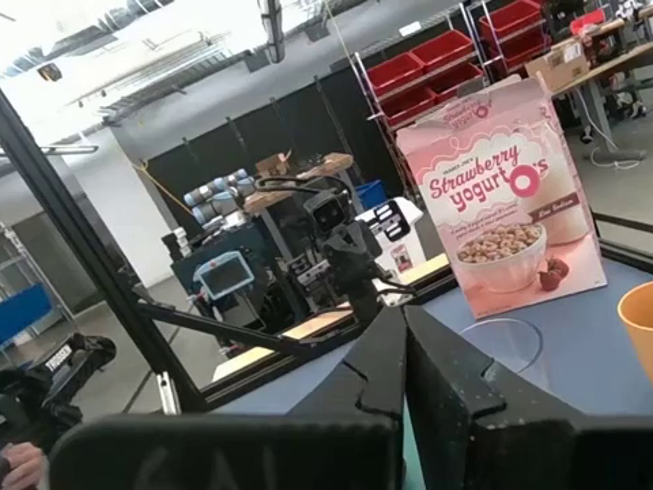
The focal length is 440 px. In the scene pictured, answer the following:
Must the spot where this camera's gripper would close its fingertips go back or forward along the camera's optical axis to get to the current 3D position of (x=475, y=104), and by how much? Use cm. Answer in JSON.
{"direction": "forward", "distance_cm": 42.9}

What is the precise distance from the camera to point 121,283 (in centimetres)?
75.3

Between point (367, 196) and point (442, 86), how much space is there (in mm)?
1462

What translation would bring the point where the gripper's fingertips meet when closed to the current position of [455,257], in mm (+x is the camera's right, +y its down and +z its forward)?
(171, 0, 523)

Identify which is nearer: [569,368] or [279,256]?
[569,368]

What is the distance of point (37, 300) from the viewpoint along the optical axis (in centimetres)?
415.6

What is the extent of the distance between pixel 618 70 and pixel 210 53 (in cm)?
391.6

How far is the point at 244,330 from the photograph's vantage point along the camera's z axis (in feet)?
2.594

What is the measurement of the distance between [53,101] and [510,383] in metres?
5.530

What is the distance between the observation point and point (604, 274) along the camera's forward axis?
0.601 metres

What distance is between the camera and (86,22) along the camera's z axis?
3915 millimetres

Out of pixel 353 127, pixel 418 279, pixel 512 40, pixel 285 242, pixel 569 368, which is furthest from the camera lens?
pixel 353 127

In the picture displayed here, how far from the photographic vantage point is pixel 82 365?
93.5cm

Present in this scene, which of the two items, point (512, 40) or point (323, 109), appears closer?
point (512, 40)

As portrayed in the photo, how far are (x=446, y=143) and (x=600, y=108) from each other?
3706 millimetres

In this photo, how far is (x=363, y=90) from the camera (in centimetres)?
457.9

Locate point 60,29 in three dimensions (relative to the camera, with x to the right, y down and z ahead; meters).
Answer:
(-2.269, -1.847, 3.889)

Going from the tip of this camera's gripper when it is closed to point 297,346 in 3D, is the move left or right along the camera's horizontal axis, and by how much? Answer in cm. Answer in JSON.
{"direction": "left", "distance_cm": 7.0}

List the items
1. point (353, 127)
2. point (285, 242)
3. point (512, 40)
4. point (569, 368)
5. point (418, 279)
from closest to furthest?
point (569, 368), point (418, 279), point (285, 242), point (512, 40), point (353, 127)

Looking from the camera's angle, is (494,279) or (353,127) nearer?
(494,279)

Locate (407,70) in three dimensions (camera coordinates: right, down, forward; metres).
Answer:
(0.814, -1.750, 4.326)

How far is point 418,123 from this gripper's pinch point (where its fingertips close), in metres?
0.504

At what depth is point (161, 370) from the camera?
784 millimetres

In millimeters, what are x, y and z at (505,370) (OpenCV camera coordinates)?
(29, 20, 68)

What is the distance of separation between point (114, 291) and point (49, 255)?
4.590 metres

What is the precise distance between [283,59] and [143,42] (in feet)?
4.670

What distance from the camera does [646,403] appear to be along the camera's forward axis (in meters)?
0.391
